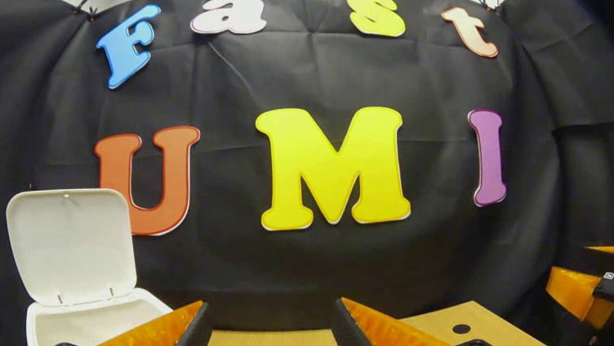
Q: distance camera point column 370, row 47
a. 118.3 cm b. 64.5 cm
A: b.
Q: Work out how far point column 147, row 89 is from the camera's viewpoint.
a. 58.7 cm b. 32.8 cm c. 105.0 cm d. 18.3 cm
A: a.
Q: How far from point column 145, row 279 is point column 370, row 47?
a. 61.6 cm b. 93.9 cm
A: b.
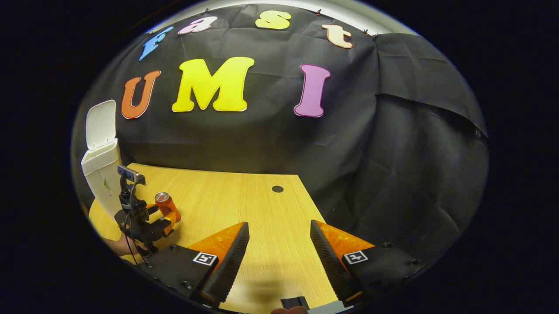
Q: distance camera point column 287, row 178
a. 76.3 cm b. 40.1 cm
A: a.
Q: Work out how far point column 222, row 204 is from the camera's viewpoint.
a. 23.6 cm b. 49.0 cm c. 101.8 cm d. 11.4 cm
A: b.
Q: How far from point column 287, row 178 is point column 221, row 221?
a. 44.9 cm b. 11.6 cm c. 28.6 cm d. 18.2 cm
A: a.
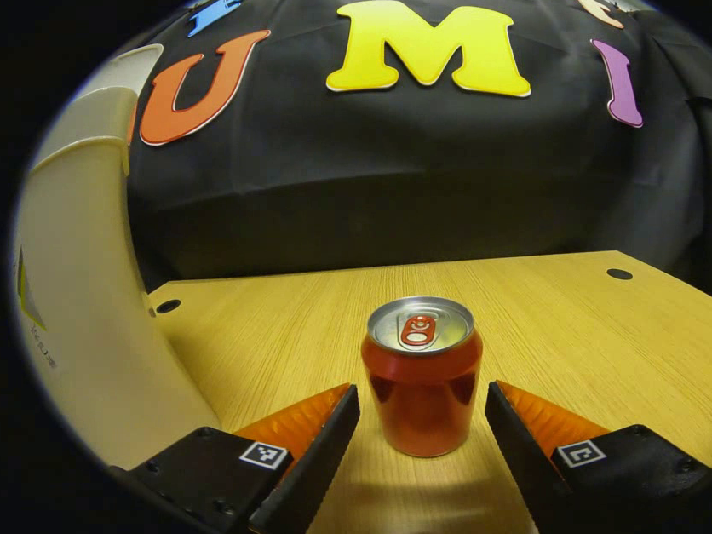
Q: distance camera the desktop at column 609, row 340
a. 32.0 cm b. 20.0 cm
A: b.
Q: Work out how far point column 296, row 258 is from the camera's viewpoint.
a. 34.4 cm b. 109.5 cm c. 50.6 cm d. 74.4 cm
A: c.
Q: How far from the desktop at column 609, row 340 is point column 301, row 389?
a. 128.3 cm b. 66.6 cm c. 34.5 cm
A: c.
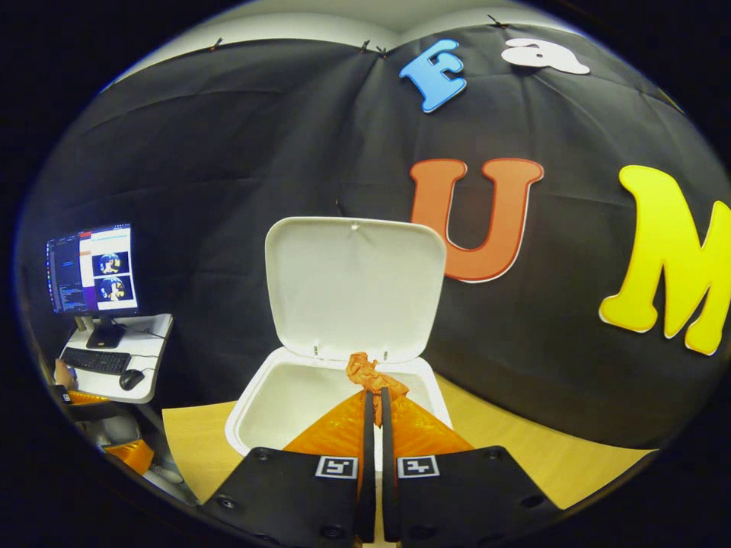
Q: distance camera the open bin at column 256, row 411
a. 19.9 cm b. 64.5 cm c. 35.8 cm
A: a.
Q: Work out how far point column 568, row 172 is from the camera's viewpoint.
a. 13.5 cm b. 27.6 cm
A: b.
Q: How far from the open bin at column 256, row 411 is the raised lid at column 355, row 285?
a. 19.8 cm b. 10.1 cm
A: a.
